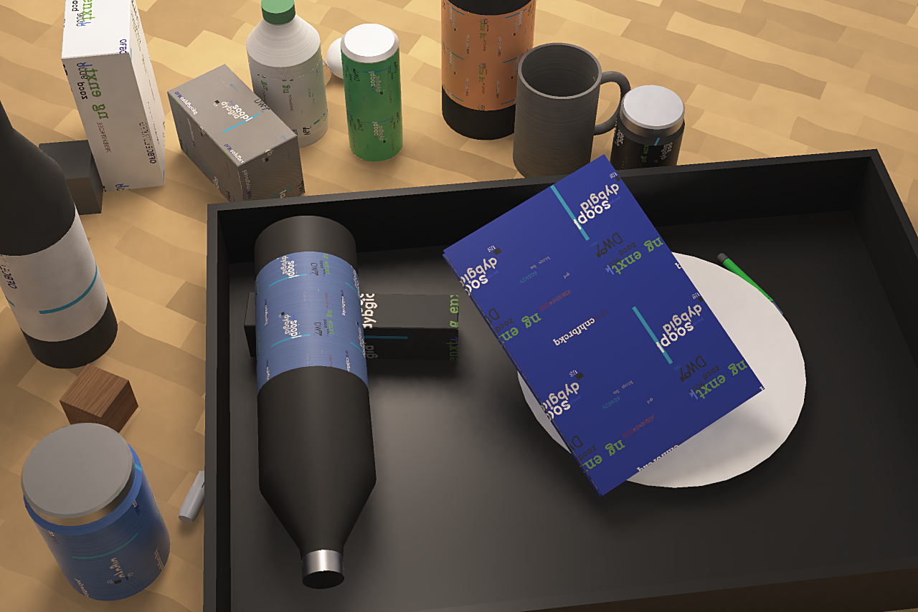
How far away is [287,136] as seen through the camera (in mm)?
1092

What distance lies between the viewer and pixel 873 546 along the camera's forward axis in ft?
3.05

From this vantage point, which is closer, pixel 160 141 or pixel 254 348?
pixel 254 348

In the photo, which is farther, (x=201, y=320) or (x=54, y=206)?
(x=201, y=320)

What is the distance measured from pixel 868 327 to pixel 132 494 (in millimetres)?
637

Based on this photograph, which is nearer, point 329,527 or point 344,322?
point 329,527

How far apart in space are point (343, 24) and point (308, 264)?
421 mm

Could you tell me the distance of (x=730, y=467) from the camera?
3.128 feet

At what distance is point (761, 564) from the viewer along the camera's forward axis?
3.016 ft

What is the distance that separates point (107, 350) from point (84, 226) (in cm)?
15.0

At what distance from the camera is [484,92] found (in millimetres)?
1149

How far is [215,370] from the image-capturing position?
938 mm

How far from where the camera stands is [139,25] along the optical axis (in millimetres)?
1111

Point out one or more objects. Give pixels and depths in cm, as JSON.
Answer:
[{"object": "can", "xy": [372, 92], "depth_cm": 110.2}, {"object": "box", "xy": [236, 138], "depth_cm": 109.0}]

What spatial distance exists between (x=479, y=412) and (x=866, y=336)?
1.141ft

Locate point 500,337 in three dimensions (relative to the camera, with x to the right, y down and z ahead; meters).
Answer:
(0.032, 0.025, 0.949)

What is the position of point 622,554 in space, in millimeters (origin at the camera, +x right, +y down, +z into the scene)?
(125, 190, 924)

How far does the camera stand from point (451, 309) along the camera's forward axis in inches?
39.73
